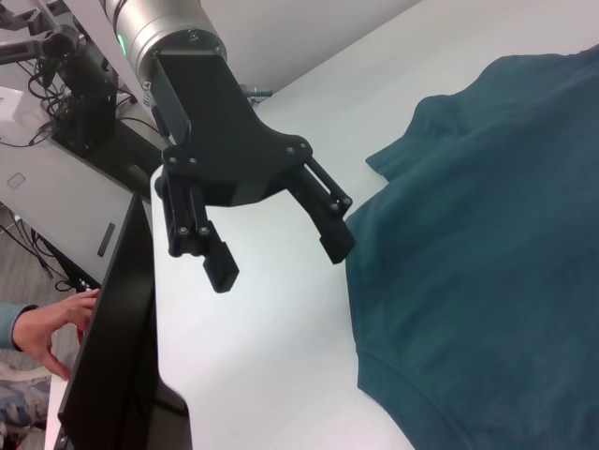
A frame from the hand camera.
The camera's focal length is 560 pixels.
The depth of pixel x=411, y=184 is 46 cm.
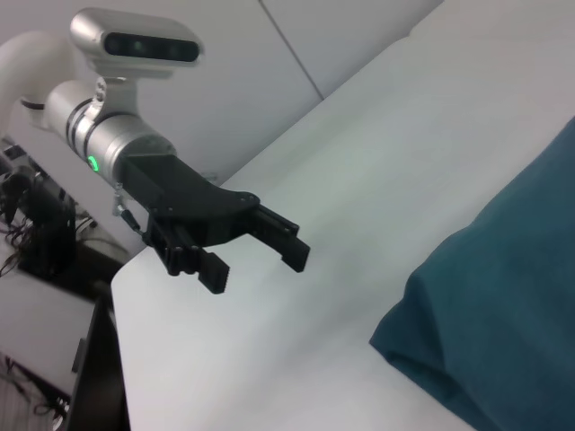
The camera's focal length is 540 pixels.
The depth of pixel x=8, y=281 is 147 cm.
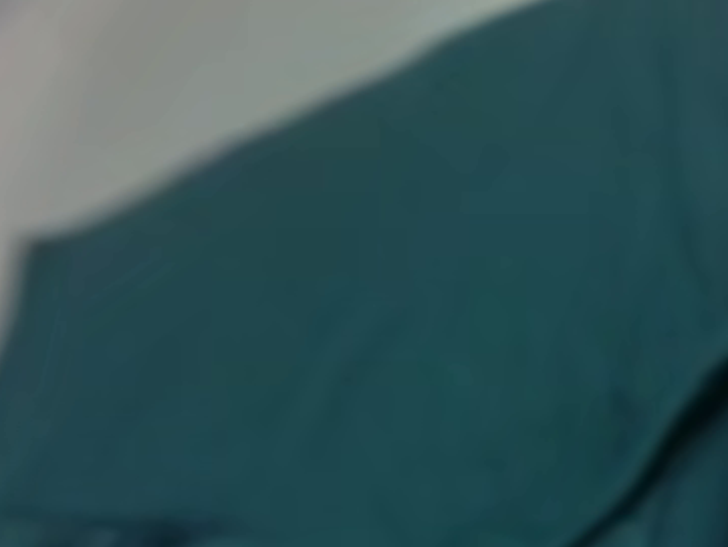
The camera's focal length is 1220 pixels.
The depth of pixel x=493, y=342 is 46 cm.
